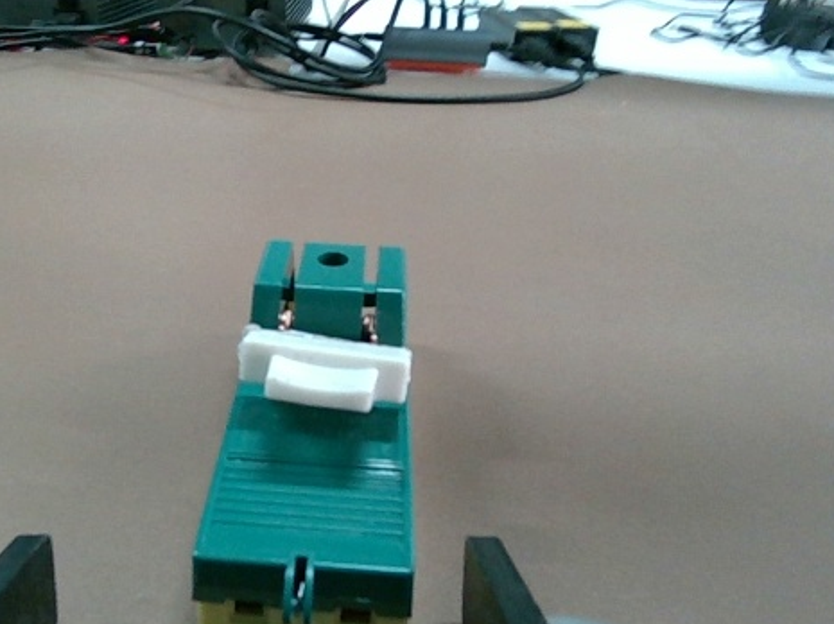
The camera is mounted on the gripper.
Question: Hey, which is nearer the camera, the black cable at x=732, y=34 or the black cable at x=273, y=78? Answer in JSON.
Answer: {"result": "black cable at x=273, y=78"}

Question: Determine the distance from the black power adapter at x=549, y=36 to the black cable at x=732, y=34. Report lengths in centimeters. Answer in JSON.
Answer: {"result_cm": 26.9}

